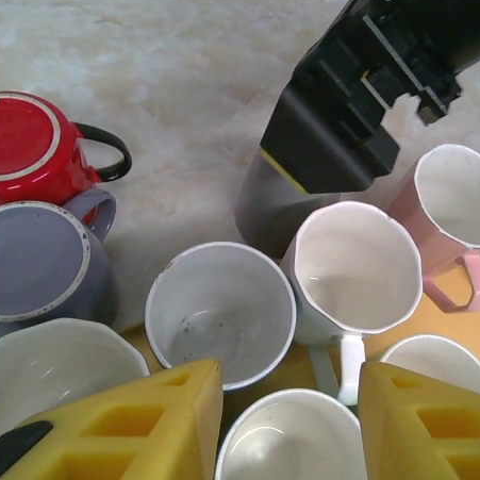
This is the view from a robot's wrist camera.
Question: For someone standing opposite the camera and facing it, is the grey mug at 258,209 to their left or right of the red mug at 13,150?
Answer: Left.

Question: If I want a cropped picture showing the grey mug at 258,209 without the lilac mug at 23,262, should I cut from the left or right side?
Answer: Left.

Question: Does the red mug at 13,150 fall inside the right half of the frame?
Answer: No.

